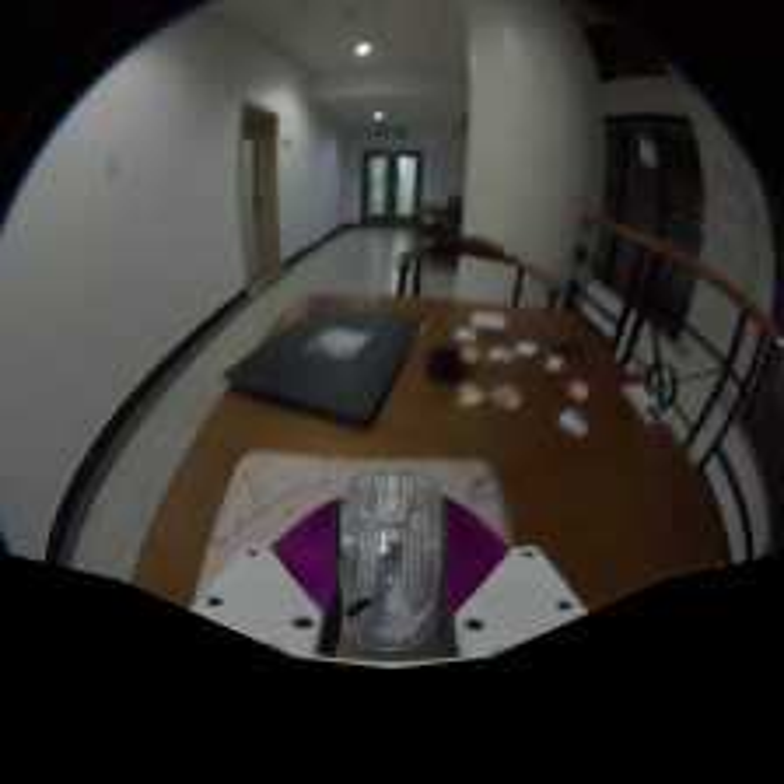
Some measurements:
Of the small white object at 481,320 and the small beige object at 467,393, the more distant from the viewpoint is the small white object.
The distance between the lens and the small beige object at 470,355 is 492 mm.
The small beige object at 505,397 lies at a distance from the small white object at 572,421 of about 103 mm.
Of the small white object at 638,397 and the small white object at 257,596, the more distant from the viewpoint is the small white object at 638,397.
